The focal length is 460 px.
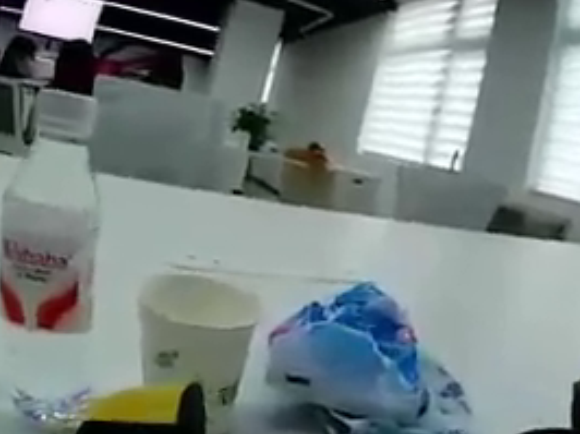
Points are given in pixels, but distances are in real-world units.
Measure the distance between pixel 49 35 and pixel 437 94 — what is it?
3.287 meters

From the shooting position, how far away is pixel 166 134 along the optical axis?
143.9cm

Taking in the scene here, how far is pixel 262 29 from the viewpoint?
5916 mm

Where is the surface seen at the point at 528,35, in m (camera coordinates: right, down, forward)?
(1.705, -1.325, 2.868)

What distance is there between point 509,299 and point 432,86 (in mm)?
3673

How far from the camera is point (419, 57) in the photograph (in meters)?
4.210

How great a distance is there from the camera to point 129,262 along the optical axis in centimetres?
52.7

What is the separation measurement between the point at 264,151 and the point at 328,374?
11.867 ft

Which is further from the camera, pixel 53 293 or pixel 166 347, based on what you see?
pixel 166 347

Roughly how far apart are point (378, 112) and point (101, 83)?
149.98 inches

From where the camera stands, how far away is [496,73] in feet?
10.394

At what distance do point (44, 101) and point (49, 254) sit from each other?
7.0cm

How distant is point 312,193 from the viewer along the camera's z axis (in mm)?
3695

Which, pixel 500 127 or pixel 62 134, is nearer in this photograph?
pixel 62 134

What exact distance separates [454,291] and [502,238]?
0.788m

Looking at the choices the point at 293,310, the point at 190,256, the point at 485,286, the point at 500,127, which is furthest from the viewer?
the point at 500,127

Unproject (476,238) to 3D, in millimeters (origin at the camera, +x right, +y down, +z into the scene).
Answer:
(523, 68, 1239)

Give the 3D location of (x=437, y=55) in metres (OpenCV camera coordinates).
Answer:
(1.330, -1.498, 3.953)

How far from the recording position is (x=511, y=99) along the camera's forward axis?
2990 mm

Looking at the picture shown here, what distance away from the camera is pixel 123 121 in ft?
4.563

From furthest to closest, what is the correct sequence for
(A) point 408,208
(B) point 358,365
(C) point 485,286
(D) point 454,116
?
(D) point 454,116 → (A) point 408,208 → (C) point 485,286 → (B) point 358,365

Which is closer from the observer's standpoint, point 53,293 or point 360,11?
point 53,293

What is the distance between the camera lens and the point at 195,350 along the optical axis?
0.728 feet
